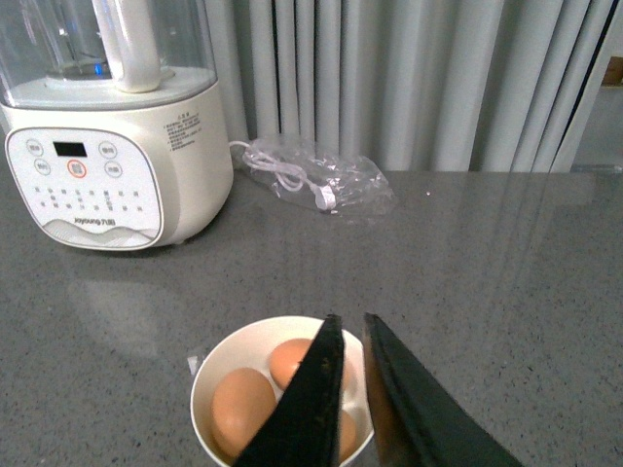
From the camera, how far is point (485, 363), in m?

Around 0.309 m.

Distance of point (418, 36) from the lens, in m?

Around 0.545 m.

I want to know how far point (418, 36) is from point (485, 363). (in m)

Around 0.453 m.

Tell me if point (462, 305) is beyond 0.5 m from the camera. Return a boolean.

False

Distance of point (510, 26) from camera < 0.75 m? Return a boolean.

True

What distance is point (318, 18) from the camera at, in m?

Around 0.532 m.

